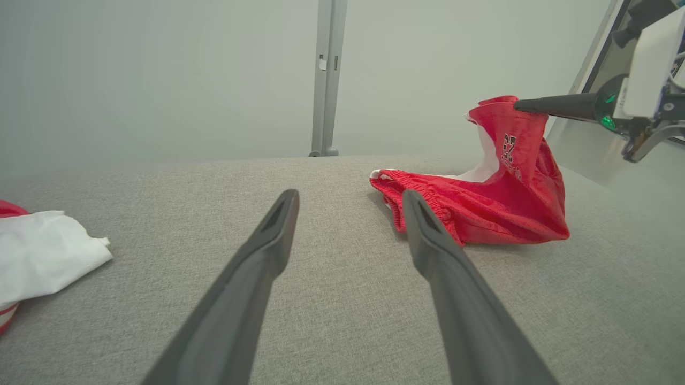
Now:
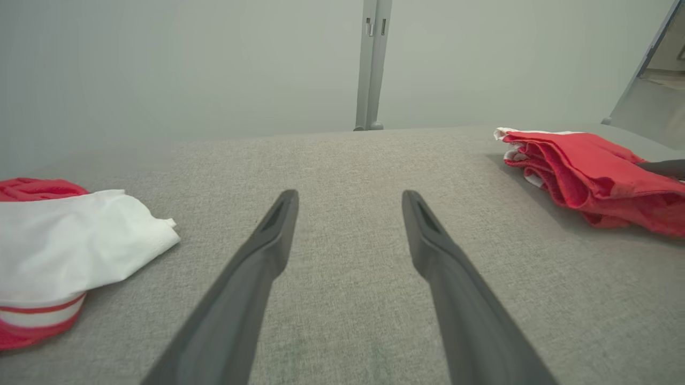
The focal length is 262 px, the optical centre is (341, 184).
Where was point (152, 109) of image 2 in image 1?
[105, 130]
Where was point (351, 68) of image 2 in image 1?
[305, 98]
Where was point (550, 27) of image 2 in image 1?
[482, 69]
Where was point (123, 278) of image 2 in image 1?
[55, 291]
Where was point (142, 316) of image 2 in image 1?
[69, 324]
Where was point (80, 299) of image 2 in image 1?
[12, 309]
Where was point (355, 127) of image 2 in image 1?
[310, 152]
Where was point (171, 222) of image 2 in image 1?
[105, 241]
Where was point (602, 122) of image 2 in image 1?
hidden
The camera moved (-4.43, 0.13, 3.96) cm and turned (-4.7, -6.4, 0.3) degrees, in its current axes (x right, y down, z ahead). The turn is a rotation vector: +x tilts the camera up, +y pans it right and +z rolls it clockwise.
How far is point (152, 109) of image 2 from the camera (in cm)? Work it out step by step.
In image 1: (105, 130)
Lens distortion: too large to triangulate
Depth by eye ~ 59.5 cm
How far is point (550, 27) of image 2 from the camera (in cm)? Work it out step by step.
In image 1: (482, 69)
Lens distortion: too large to triangulate
Depth by eye ~ 70.7 cm
